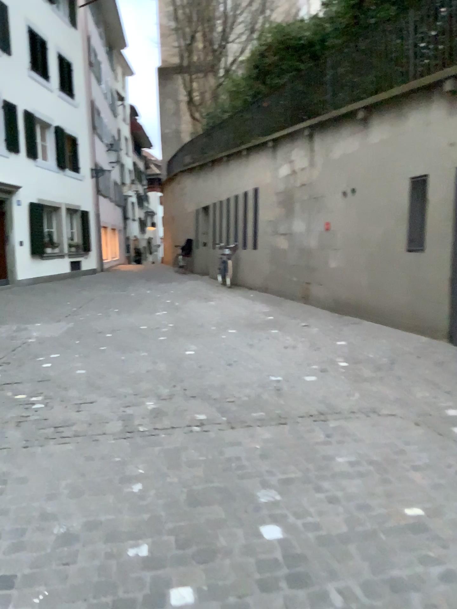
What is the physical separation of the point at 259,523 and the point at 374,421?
1.52 metres

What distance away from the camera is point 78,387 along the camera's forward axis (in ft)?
15.8

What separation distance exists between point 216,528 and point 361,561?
0.66 meters

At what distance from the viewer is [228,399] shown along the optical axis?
13.9ft

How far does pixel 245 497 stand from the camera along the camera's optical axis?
2.58 meters

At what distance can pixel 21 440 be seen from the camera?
358 cm

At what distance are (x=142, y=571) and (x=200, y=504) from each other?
1.75ft

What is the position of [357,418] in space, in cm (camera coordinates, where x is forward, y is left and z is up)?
(362, -93, -87)

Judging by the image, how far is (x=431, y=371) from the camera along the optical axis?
479cm

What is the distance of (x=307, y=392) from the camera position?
4.33m

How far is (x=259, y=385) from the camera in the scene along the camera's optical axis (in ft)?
15.1

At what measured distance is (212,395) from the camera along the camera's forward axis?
438cm

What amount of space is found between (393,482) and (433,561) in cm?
64

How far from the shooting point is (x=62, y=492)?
109 inches

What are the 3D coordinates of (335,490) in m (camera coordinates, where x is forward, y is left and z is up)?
(2.60, -0.56, -0.99)

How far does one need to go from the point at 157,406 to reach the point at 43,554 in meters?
1.97

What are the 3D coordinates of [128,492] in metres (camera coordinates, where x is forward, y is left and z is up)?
(2.70, 0.53, -1.05)
